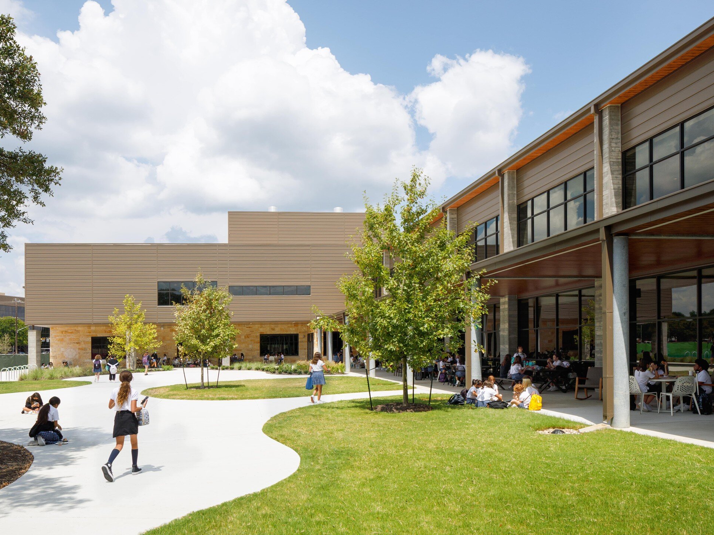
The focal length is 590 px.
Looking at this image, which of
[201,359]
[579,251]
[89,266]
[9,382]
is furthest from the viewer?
[89,266]

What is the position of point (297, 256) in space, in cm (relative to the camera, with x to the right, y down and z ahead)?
(-513, -91, 5017)

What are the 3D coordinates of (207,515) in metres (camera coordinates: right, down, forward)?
(-1.67, 2.76, 6.49)

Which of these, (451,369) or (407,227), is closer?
(407,227)

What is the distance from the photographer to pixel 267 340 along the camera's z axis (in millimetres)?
53081

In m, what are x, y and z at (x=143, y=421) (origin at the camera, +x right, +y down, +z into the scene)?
(-3.39, 2.44, 9.22)

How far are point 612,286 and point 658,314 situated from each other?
750cm

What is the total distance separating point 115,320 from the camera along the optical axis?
45140 mm

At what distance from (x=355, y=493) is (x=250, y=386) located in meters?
18.8

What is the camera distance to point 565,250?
539 inches

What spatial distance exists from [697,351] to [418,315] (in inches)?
318

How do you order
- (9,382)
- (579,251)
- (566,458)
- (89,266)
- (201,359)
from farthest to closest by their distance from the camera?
1. (89,266)
2. (9,382)
3. (201,359)
4. (579,251)
5. (566,458)

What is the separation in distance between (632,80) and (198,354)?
18.0 m

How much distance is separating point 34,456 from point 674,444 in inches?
429

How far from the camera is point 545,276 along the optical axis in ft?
60.8

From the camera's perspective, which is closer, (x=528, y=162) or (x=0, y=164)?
(x=0, y=164)

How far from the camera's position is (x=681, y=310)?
55.9 ft

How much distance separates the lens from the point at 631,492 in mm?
7052

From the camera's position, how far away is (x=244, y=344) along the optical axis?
52420 millimetres

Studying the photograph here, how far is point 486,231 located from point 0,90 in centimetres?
1909

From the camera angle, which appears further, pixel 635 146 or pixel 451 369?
pixel 451 369

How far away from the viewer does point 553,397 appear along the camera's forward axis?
1800 cm

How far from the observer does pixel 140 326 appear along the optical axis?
4440cm
